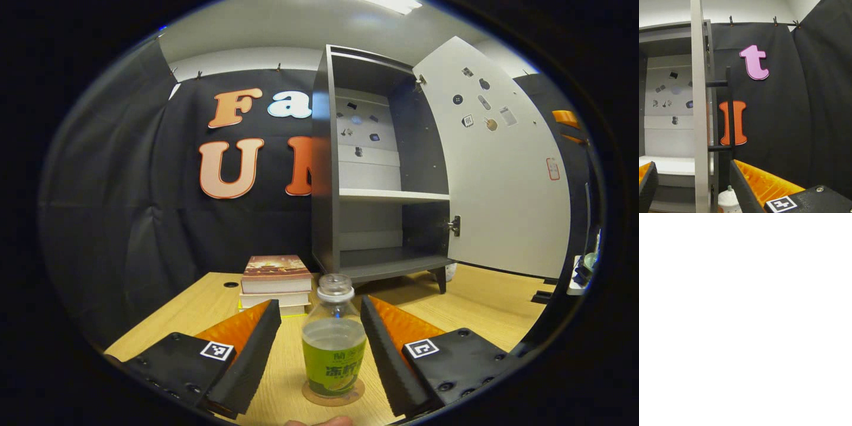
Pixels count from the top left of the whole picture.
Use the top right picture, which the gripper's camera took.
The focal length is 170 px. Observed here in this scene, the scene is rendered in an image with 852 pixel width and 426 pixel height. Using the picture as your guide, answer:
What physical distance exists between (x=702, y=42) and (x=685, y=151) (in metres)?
0.702

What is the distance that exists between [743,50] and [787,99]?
0.504 meters

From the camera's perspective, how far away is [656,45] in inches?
23.67

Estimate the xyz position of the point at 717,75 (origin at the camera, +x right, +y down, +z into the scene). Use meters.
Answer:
(-0.189, -0.238, 1.117)

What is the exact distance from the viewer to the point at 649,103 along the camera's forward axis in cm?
73.0

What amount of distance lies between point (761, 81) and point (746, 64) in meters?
0.169

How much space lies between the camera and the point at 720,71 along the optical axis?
44.37 inches

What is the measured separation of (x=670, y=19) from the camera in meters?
1.472

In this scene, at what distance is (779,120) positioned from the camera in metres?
1.118

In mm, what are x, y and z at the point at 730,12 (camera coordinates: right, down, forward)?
(-101, -1274, 1769)

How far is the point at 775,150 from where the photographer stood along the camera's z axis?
3.547 ft

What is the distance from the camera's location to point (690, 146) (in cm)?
77.0

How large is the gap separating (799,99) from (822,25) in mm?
613

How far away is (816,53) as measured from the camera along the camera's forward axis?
109.6cm

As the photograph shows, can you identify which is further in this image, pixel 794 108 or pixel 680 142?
pixel 794 108

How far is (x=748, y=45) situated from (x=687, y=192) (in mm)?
1126

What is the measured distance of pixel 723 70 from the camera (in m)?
1.130

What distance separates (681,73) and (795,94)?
30.35 inches

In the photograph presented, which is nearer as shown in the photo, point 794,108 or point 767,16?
point 794,108

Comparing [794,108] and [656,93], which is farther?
[794,108]

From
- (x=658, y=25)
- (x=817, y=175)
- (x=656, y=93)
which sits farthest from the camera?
(x=817, y=175)

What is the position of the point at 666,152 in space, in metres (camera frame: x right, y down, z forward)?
(-0.363, 0.266, 0.736)

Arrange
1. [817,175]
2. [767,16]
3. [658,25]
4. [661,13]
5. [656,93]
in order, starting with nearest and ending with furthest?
1. [658,25]
2. [656,93]
3. [817,175]
4. [661,13]
5. [767,16]
